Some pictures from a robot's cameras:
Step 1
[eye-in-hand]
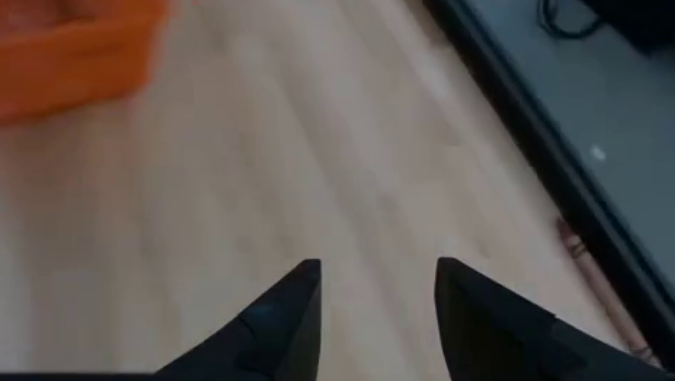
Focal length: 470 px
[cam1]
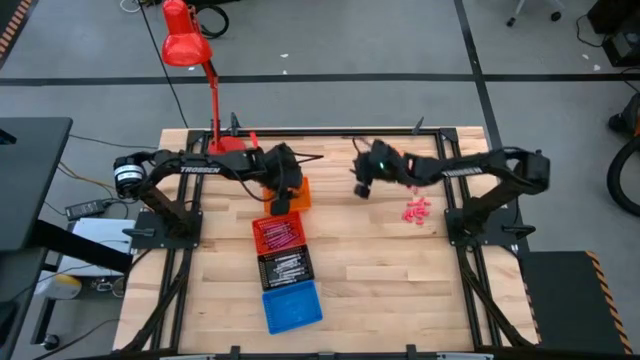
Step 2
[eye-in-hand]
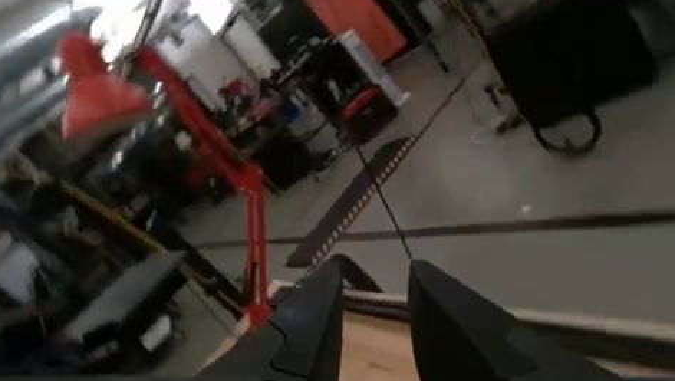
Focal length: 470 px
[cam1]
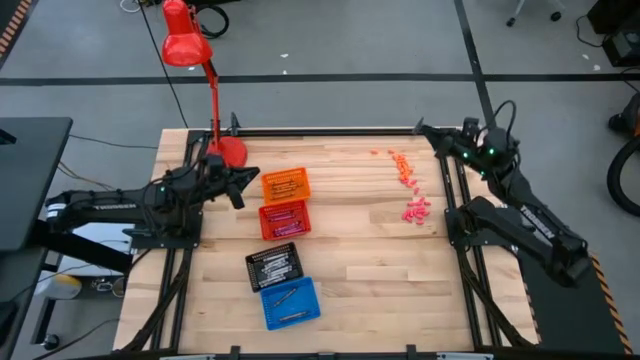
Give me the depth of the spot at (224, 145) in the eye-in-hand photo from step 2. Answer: 70 centimetres
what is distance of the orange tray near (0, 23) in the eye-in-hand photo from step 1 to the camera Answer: 23 centimetres
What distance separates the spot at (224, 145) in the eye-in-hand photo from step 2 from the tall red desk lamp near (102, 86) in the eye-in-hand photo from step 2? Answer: 18 centimetres
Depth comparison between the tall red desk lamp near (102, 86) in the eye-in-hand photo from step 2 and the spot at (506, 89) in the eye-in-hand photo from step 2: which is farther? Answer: the spot at (506, 89) in the eye-in-hand photo from step 2
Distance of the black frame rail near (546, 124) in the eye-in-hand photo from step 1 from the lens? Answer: 29 centimetres
